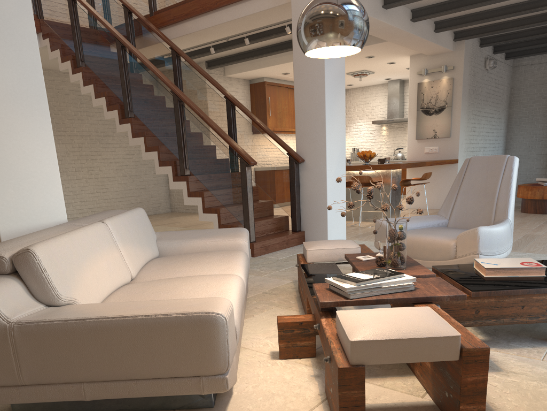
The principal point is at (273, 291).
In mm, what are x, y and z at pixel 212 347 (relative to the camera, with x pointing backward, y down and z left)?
(-1718, 201, 226)

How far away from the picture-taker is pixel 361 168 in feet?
23.4

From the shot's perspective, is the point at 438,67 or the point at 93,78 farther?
the point at 438,67

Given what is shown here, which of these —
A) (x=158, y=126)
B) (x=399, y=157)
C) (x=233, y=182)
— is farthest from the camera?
(x=399, y=157)

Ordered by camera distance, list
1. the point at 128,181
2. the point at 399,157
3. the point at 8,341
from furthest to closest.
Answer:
the point at 399,157 → the point at 128,181 → the point at 8,341

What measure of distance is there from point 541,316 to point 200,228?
6188 mm

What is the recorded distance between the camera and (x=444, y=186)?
8843 mm

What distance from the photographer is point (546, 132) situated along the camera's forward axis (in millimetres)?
10421

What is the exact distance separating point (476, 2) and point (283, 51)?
10.7ft

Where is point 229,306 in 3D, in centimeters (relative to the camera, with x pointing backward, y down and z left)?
(-190, 6, 18)

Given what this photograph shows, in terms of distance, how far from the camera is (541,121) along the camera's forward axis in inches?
411

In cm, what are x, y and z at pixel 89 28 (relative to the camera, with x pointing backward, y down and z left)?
(-627, -355, 248)

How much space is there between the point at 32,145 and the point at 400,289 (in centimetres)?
244

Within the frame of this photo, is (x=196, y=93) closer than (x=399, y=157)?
Yes

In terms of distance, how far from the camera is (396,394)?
210 centimetres

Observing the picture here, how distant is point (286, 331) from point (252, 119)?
167 inches

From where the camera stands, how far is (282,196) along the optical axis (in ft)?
19.8

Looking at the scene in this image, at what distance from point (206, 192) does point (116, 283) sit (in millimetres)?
3270

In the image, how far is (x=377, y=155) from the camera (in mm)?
12411

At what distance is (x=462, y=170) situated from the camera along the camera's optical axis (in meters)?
4.07

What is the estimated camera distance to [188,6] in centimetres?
653

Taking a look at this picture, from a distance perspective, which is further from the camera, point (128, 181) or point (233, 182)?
point (128, 181)

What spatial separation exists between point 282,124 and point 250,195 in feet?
20.6
